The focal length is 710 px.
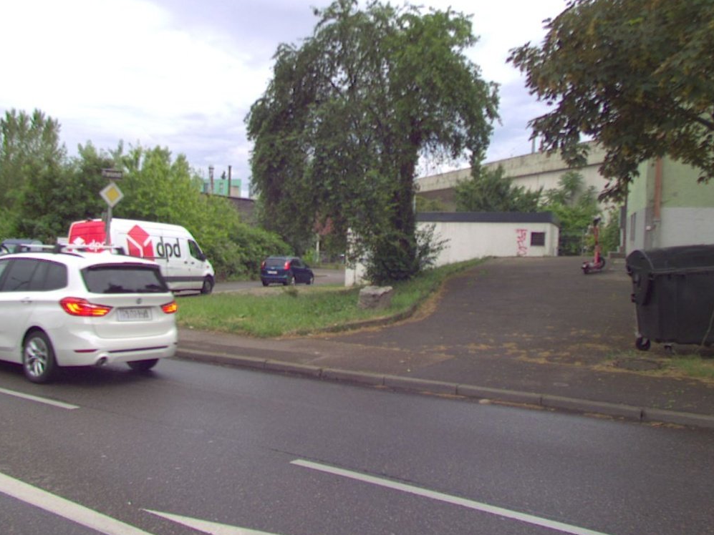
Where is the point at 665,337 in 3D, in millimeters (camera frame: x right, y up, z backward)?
(3997, -879, -9735)

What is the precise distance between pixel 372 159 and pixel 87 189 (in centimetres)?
2494

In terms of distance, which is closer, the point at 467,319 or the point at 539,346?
the point at 539,346

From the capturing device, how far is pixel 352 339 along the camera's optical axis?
39.5 feet

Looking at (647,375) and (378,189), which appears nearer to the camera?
(647,375)

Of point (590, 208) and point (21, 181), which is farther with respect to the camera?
point (590, 208)

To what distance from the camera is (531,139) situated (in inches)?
333

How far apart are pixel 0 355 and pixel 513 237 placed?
26130mm

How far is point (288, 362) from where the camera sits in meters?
10.2

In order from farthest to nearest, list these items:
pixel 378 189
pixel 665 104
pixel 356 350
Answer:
pixel 378 189 > pixel 356 350 > pixel 665 104

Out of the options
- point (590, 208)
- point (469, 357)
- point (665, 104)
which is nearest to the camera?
point (665, 104)

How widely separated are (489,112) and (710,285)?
7809 mm

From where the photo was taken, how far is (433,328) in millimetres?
12688

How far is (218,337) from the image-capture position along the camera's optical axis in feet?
29.1

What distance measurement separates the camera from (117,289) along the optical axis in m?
7.87

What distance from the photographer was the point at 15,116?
1572 inches

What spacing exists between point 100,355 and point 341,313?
6.76 m

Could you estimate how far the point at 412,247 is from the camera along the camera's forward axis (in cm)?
1830

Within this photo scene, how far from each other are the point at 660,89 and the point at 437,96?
331 inches

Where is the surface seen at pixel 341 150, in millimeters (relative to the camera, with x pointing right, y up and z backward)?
(-370, 2477, -15532)

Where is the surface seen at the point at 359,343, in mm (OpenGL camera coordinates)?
(19, -1203, -11737)

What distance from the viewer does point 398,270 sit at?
59.0 feet

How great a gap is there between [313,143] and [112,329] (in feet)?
31.5
